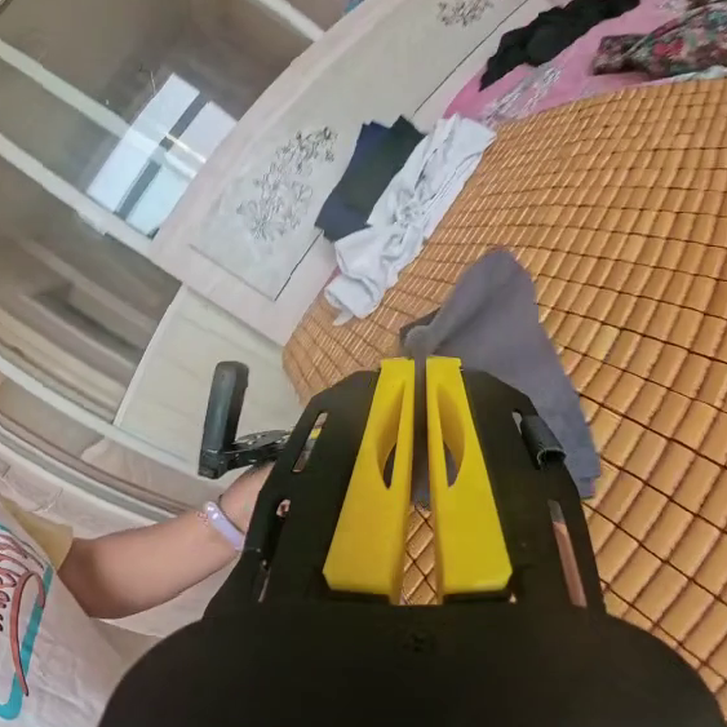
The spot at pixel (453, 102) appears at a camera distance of 1.070 m.
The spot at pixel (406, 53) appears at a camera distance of 0.994 m.
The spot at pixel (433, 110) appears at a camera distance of 1.081 m.
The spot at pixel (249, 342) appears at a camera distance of 1.312 m.
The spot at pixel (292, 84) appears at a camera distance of 0.974 m.
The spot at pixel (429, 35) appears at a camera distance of 0.980 m.
